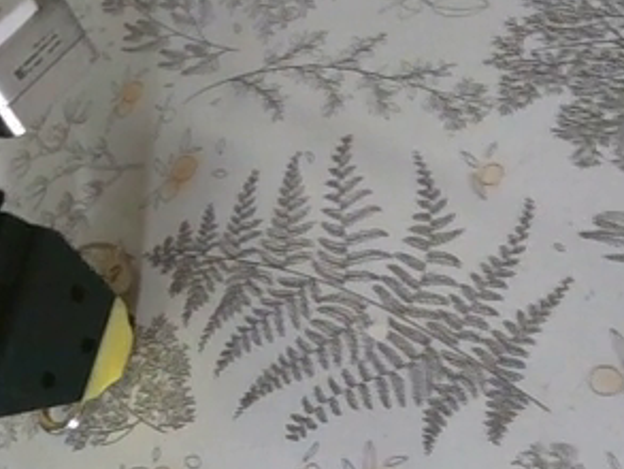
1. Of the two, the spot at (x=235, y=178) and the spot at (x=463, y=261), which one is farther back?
The spot at (x=235, y=178)
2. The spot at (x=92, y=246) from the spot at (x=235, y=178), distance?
0.070 metres
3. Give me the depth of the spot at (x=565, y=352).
0.222 metres
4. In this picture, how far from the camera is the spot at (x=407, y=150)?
0.277 metres
